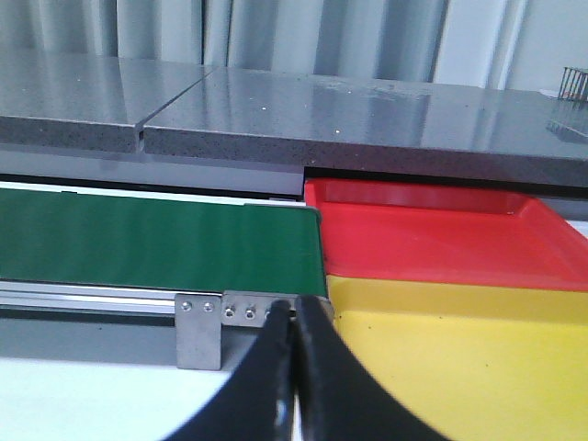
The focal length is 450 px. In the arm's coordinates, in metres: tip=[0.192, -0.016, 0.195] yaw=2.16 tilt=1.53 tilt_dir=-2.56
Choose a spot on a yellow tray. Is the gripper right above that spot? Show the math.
Yellow tray: pixel (478, 358)
Where the gripper would land: below the picture
Gap right in the picture ≈ 0.155 m
Gap up in the picture ≈ 0.205 m
Picture right, in the arm's axes = (cos(yaw), sin(yaw)) = (cos(2.16), sin(2.16)) = (-0.556, 0.831)
Picture up, in the arm's axes = (-sin(yaw), cos(yaw)) = (-0.831, -0.556)
Move = gap right · picture right + gap up · picture up = 0.155 · (-0.556, 0.831) + 0.205 · (-0.831, -0.556) = (-0.257, 0.015) m
Goal = tip + move = (0.192, -0.016) + (-0.257, 0.015) = (-0.065, -0.001) m
Length of the move = √((-0.257)² + 0.015²) = 0.257 m
Lined up (within 0.02 m)? 0.257 ≥ 0.02, so no
